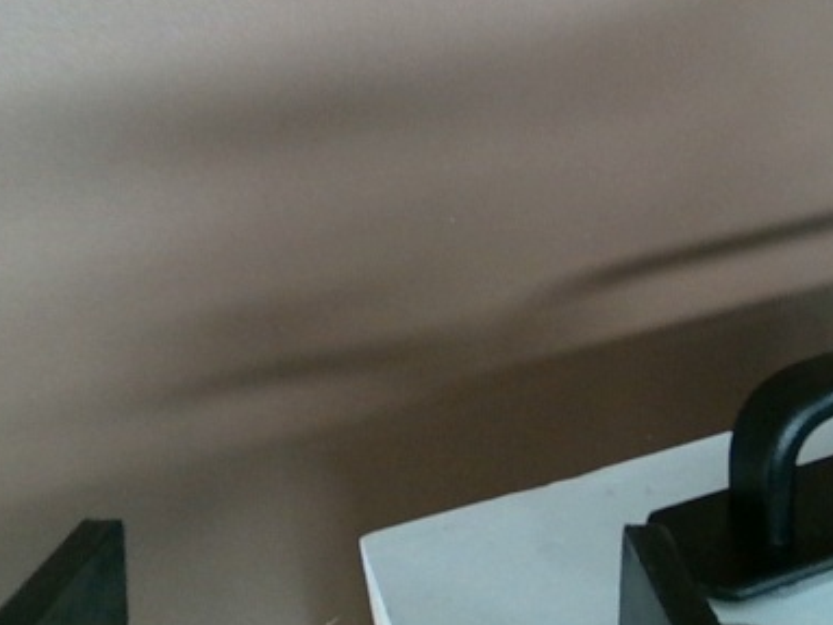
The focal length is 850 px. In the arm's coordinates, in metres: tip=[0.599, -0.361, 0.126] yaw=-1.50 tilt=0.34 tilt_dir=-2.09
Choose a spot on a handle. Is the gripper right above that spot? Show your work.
Handle: pixel (810, 393)
Spot straight below the gripper: (285, 302)
Offset right in the image ≈ 0.088 m
Offset up in the image ≈ 0.024 m, ignoring height (the point only appears below the landing spot because of the viewpoint)
Image right, in the arm's axes = (cos(yaw), sin(yaw)) = (cos(-1.50), sin(-1.50)) = (0.071, -0.997)
Image up, in the arm's axes = (-sin(yaw), cos(yaw)) = (0.997, 0.071)
Move = offset right × image right + offset up × image up = 0.088 × (0.071, -0.997) + 0.024 × (0.997, 0.071) = (0.030, -0.086) m
New position = tip + move = (0.599, -0.361) + (0.030, -0.086) = (0.629, -0.447) m
Length of the move = √(0.030² + (-0.086)²) = 0.091 m
Lined up (within 0.02 m)? 0.091 ≥ 0.02, so no
